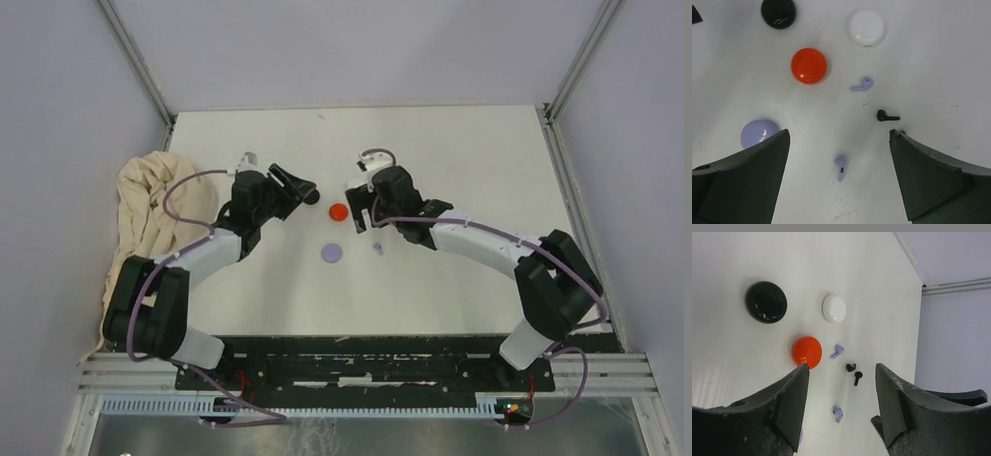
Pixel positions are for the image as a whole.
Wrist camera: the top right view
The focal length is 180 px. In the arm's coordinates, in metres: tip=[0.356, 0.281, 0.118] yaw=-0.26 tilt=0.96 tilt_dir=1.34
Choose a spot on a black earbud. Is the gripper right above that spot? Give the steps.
Black earbud: pixel (882, 116)
Spot straight below the gripper: (843, 129)
Offset right in the image ≈ 0.053 m
Offset up in the image ≈ 0.019 m
Image right, in the arm's axes = (cos(yaw), sin(yaw)) = (cos(-0.26), sin(-0.26)) = (0.966, -0.257)
Image up, in the arm's axes = (-sin(yaw), cos(yaw)) = (0.257, 0.966)
Move = offset right · image right + offset up · image up = 0.053 · (0.966, -0.257) + 0.019 · (0.257, 0.966) = (0.056, 0.005) m
Target = tip + move = (0.356, 0.281) + (0.056, 0.005) = (0.412, 0.286) m
Distance to move = √(0.056² + 0.005²) = 0.056 m
Lined up (within 0.02 m)? 0.056 ≥ 0.02, so no
